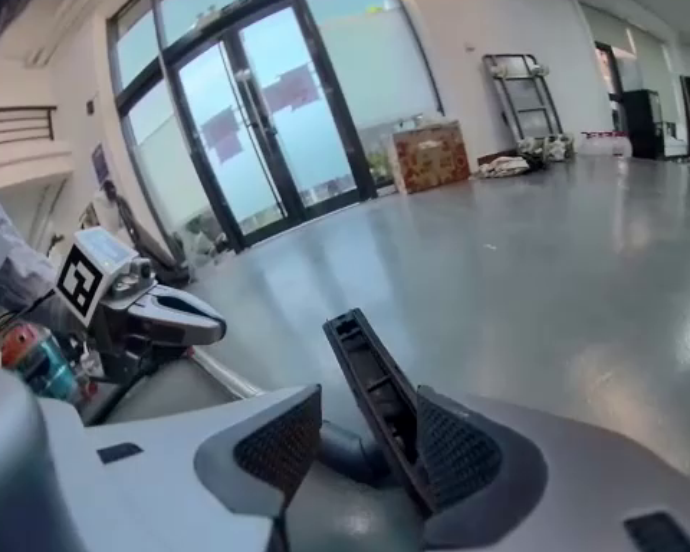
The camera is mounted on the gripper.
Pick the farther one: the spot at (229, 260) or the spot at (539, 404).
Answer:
It's the spot at (229, 260).
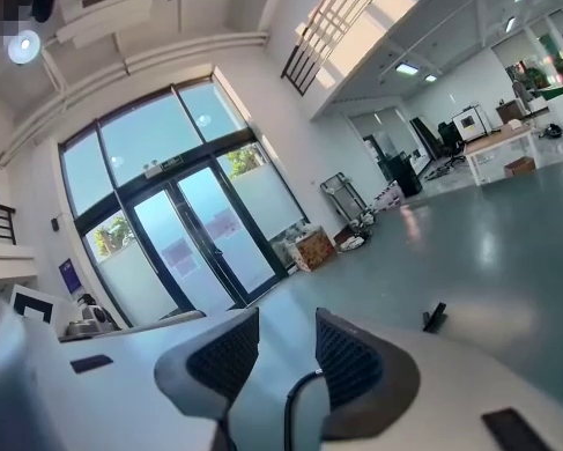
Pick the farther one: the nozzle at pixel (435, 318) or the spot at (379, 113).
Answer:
It's the spot at (379, 113).
